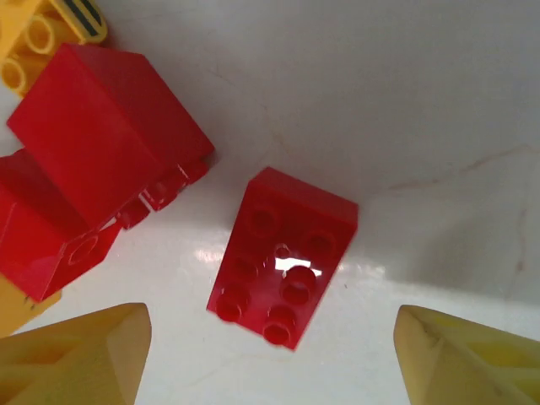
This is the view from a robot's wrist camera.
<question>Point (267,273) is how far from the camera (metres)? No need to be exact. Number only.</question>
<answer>0.10</answer>
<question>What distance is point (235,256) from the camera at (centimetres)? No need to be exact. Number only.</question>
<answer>10</answer>
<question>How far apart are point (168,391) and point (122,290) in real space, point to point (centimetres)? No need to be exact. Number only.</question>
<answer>6</answer>
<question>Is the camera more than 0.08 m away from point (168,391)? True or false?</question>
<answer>true</answer>
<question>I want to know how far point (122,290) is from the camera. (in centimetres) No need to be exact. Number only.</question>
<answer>14</answer>
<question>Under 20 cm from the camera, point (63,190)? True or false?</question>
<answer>true</answer>
